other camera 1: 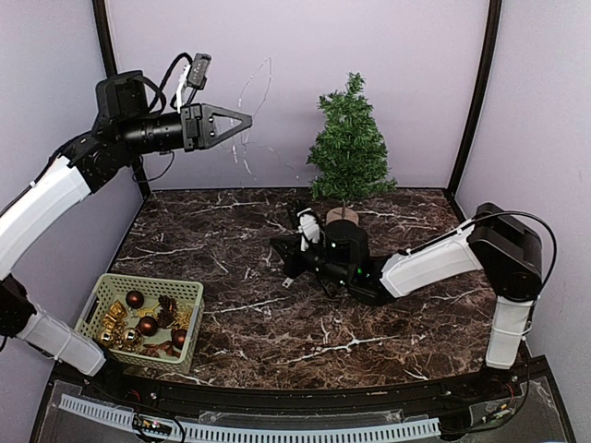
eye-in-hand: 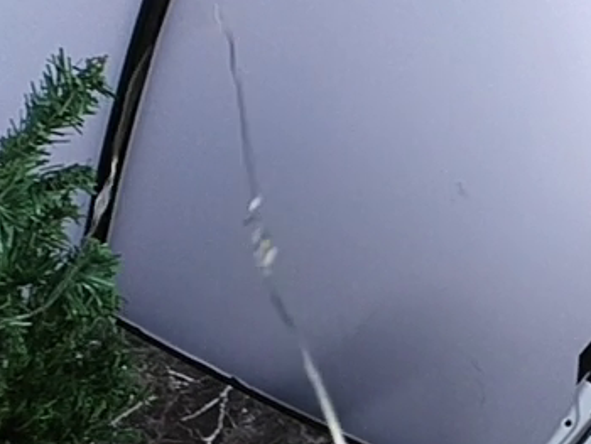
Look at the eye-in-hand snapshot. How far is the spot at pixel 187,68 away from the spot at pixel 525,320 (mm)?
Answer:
~599 mm
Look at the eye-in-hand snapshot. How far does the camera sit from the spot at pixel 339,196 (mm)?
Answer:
~794 mm
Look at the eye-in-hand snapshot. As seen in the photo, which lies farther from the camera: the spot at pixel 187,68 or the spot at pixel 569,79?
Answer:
the spot at pixel 187,68
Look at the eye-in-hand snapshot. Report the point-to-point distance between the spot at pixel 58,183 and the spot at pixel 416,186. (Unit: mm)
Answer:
~510 mm
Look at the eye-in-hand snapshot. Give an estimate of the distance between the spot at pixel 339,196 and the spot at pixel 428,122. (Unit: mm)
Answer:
~158 mm
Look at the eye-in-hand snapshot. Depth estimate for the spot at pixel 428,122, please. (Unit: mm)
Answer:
~728 mm
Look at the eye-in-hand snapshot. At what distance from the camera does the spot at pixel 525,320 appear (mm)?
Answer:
~746 mm
